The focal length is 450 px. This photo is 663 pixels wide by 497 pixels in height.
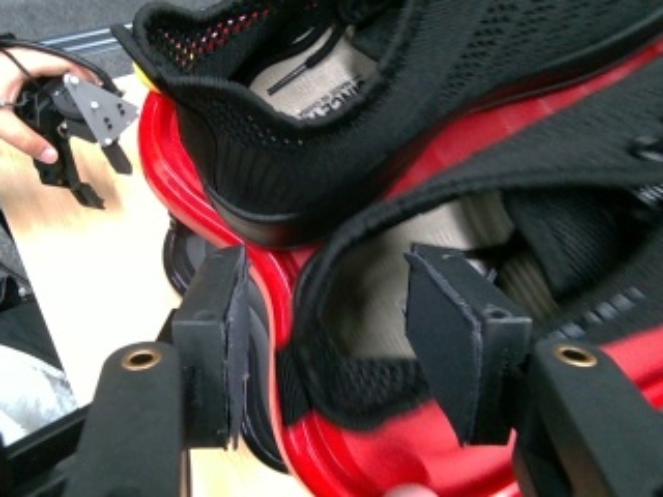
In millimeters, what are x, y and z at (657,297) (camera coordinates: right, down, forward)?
(107, 16, 157)

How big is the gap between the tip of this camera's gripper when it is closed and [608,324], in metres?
0.11

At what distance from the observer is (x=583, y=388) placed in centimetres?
6.4

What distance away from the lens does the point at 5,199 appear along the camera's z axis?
49.5 cm

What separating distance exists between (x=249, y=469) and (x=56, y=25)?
4.694 ft

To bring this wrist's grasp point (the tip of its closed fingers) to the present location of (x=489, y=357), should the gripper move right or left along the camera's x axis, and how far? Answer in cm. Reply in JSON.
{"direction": "right", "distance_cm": 2.7}

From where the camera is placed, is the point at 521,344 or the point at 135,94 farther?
the point at 135,94

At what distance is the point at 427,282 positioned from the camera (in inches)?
3.68

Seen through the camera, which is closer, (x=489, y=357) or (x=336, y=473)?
(x=489, y=357)

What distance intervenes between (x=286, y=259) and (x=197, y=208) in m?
0.06

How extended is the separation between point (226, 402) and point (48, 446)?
26 mm

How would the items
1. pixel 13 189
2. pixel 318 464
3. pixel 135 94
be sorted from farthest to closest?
pixel 135 94 → pixel 13 189 → pixel 318 464

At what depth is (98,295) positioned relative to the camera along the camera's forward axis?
492mm

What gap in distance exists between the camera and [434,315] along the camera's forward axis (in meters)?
0.09

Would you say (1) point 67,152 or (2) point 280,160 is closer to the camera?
(2) point 280,160

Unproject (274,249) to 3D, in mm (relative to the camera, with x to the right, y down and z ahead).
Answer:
(-29, 0, 228)

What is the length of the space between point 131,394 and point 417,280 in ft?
0.20

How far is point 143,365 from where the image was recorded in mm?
64

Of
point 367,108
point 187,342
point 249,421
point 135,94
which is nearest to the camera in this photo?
point 187,342

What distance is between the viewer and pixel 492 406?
78 millimetres

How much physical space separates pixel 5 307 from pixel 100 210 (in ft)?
0.69

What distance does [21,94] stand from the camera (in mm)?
378

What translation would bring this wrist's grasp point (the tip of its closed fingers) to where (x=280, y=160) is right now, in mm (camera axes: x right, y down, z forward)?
(-17, -38, 49)

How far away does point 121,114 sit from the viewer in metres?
0.42

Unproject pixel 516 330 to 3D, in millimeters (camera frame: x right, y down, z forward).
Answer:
(29, 13, 74)

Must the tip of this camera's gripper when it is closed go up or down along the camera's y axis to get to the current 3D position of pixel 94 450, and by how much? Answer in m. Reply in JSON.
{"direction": "down", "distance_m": 0.016}
